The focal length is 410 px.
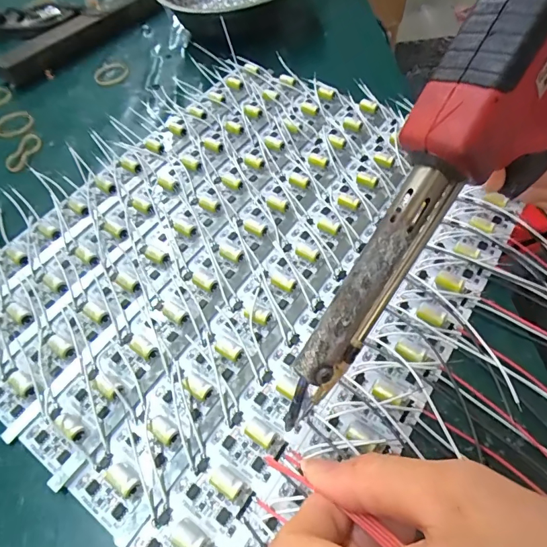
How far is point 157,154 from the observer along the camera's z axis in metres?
0.288

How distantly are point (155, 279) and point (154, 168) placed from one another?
0.093m

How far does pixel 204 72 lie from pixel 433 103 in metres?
0.272

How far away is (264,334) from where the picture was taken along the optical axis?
204 mm

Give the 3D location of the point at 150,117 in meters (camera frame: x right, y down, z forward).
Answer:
(-0.097, -0.123, 0.327)

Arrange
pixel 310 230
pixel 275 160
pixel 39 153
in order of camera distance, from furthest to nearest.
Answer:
pixel 39 153 → pixel 275 160 → pixel 310 230

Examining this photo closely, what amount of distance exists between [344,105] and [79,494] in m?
0.287

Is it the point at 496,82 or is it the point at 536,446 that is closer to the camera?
the point at 496,82

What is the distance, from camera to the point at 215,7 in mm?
415

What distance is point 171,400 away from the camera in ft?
0.620

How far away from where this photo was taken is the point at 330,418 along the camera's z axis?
0.175m

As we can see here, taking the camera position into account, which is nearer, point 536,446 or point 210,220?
point 536,446

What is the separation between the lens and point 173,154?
11.38 inches

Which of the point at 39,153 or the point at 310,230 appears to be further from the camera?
the point at 39,153

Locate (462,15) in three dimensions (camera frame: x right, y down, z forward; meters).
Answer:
(0.703, -0.958, 1.532)

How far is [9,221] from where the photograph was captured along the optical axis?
0.267m

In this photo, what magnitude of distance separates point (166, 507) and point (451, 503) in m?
0.110

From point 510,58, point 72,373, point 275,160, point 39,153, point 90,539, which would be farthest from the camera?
point 39,153

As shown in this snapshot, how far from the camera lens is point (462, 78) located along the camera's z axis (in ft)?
0.417

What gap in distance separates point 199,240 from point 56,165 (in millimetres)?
145

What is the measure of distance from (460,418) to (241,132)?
22.6 centimetres

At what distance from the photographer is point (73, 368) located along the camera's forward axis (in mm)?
200

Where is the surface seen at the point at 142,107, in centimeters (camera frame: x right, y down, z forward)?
(-10.7, -13.6, 33.8)
